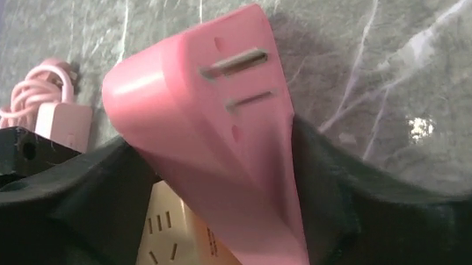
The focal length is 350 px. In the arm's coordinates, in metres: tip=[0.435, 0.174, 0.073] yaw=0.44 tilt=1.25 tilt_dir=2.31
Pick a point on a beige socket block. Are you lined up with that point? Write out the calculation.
Beige socket block: at (183, 260)
Spot straight below the gripper: (300, 136)
Error right in the image ≈ -0.026 m
Error up in the image ≈ -0.057 m
Image right, in the arm's axes = (cos(yaw), sin(yaw)) = (cos(0.44), sin(0.44)) = (0.905, 0.426)
Image up, in the arm's axes = (-sin(yaw), cos(yaw)) = (-0.426, 0.905)
Move = error right × image right + error up × image up = -0.026 × (0.905, 0.426) + (-0.057) × (-0.426, 0.905) = (0.001, -0.063) m
Target = tip + move = (0.435, 0.174) + (0.001, -0.063) = (0.436, 0.111) m
Length of the move = √(0.001² + (-0.063)²) = 0.063 m
Lined up (within 0.02 m)? 0.063 ≥ 0.02, so no
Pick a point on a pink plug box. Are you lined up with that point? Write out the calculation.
Pink plug box: at (200, 102)
Spot straight below the gripper: (300, 136)
Error right in the image ≈ 0.035 m (as if seen from straight overhead; perspective puts the point's pixel left of the landing spot)
Error up in the image ≈ -0.001 m
Image right, in the arm's axes = (cos(yaw), sin(yaw)) = (cos(0.44), sin(0.44)) = (0.905, 0.426)
Image up, in the arm's axes = (-sin(yaw), cos(yaw)) = (-0.426, 0.905)
Move = error right × image right + error up × image up = 0.035 × (0.905, 0.426) + (-0.001) × (-0.426, 0.905) = (0.032, 0.014) m
Target = tip + move = (0.435, 0.174) + (0.032, 0.014) = (0.467, 0.188) m
Length of the move = √(0.032² + 0.014²) = 0.035 m
Lined up (within 0.02 m)? 0.035 ≥ 0.02, so no
